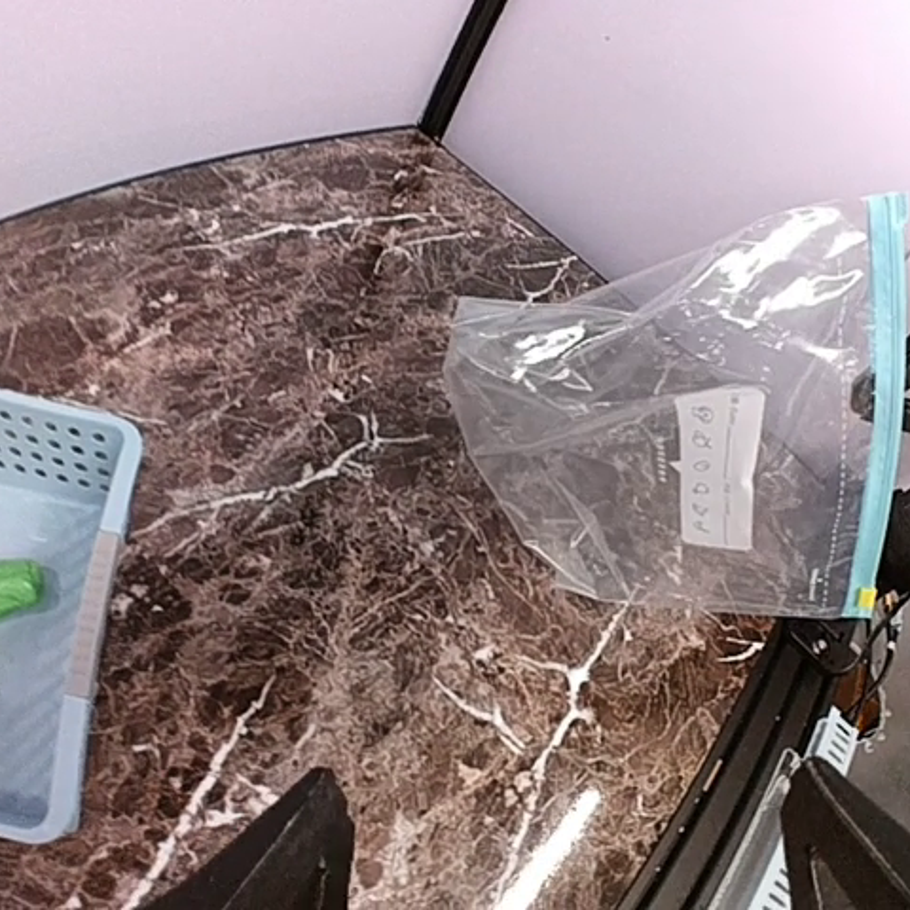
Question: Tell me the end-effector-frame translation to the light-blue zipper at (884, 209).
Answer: 11.4 cm to the right, 8.6 cm up and 15.5 cm forward

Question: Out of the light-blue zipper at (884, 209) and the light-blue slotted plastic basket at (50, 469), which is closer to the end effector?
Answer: light-blue zipper

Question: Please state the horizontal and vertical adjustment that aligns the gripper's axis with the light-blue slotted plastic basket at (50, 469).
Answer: 29.2 cm to the left and 3.9 cm down

